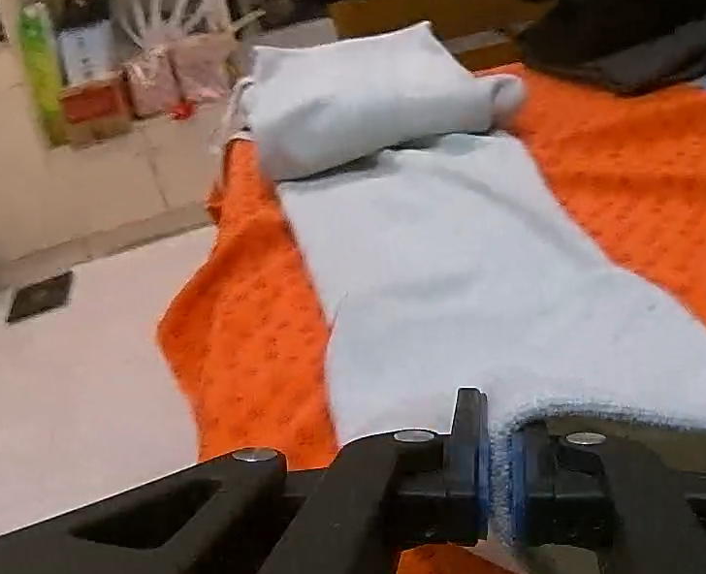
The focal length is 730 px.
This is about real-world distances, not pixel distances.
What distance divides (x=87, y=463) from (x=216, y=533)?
1.81 metres

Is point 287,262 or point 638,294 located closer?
point 638,294

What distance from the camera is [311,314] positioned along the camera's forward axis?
0.53m

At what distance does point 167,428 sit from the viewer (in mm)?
1766

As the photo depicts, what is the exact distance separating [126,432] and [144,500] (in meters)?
1.82

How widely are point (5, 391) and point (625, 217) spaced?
206.8 cm

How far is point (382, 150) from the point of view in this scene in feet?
2.35

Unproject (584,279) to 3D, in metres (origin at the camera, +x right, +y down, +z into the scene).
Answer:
(0.145, -0.004, 0.444)

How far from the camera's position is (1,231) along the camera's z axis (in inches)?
104.23

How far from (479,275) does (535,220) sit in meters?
0.08

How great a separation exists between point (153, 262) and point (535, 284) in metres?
2.30

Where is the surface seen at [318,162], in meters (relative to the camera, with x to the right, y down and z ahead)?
(-0.035, -0.120, 0.707)

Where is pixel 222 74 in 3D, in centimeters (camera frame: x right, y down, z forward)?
(-49.8, -76.4, 257.9)

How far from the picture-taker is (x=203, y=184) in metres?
2.71

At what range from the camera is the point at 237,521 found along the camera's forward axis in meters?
0.08

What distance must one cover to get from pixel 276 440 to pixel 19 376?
2028mm

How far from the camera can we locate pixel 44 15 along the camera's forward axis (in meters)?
2.44

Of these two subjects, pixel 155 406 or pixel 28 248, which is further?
pixel 28 248

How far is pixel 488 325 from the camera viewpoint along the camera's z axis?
1.396 feet

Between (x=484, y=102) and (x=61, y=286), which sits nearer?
(x=484, y=102)

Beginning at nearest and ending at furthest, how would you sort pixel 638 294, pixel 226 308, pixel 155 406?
pixel 638 294 < pixel 226 308 < pixel 155 406

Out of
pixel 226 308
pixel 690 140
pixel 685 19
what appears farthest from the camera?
pixel 685 19

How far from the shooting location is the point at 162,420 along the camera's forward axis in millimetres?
1801
